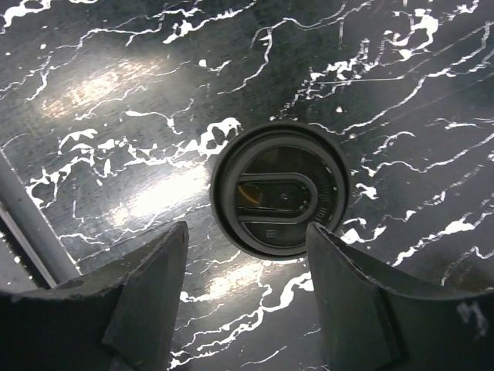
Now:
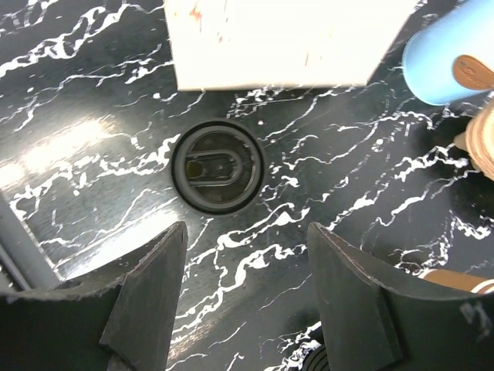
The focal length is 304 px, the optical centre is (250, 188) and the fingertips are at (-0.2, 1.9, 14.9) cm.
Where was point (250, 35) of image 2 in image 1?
out of view
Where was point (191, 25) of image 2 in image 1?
out of view
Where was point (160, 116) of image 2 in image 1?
[206, 92]
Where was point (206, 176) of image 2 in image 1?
[262, 208]
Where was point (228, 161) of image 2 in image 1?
[299, 189]
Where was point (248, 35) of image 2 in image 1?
out of view
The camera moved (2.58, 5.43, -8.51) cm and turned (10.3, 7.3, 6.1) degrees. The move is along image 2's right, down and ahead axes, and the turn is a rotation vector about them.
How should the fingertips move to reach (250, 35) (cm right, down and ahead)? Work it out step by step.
Match in image 1: out of view, so can't triangulate
Depth by eye ≈ 26.6 cm
Right of the camera ≈ 0.0 cm
Down from the camera ≈ -13.6 cm
From the fingertips = (right, down, depth) − fingertips = (0.0, -13.6, 26.6) − (-0.2, 1.9, 14.9) = (0.2, -15.5, 11.7) cm
Between the fingers? no
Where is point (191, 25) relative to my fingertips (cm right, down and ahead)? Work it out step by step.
Match in image 1: out of view, so can't triangulate
Depth by eye ≈ 26.5 cm
Right of the camera ≈ -5.1 cm
Down from the camera ≈ -14.4 cm
From the fingertips = (right, down, depth) − fingertips = (-5.1, -14.4, 26.5) − (-0.2, 1.9, 14.9) = (-4.9, -16.3, 11.6) cm
Between the fingers? no
